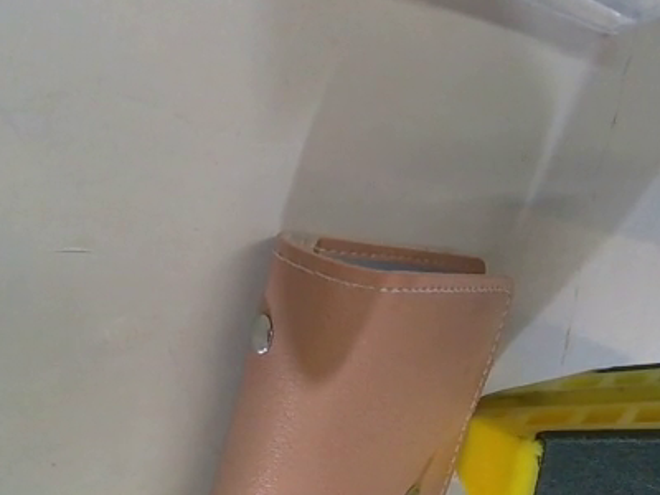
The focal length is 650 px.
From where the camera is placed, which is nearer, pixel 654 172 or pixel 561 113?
pixel 561 113

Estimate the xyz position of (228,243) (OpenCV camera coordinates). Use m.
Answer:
(-0.017, -0.001, 0.109)

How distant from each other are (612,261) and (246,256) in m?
0.171

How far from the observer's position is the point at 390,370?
0.121 metres

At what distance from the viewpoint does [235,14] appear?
9.8cm

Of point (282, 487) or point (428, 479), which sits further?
point (428, 479)

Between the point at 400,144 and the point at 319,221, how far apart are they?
0.025 metres

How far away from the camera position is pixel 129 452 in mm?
105

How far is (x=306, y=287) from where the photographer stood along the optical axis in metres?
0.106

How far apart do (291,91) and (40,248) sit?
0.048 metres

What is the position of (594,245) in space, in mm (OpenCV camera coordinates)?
(88, 0, 221)

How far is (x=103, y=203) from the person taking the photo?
0.297 ft

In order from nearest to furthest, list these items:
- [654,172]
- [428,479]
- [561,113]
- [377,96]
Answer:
[377,96], [428,479], [561,113], [654,172]

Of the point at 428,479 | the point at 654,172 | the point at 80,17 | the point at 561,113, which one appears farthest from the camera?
the point at 654,172

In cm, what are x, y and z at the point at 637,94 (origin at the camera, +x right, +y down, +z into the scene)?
(9.5, -4.7, 21.0)

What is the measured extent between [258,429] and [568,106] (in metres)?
0.124

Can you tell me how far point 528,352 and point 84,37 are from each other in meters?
0.169

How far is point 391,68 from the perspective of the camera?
0.126m

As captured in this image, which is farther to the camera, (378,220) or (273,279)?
(378,220)

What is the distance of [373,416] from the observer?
12.2 cm

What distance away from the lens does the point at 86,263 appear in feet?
0.299

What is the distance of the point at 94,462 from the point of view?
0.331ft
